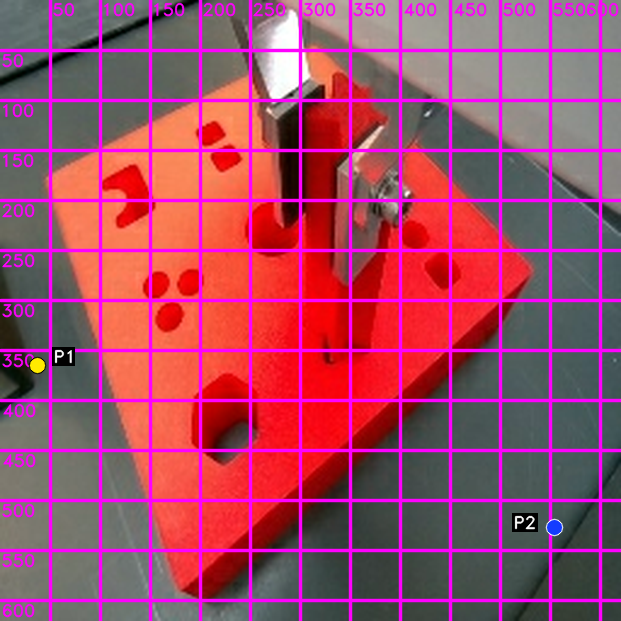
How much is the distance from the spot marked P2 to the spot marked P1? I get 32.4 cm.
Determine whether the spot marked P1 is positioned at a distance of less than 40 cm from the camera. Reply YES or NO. YES
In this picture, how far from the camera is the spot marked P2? It's about 20.6 cm away.
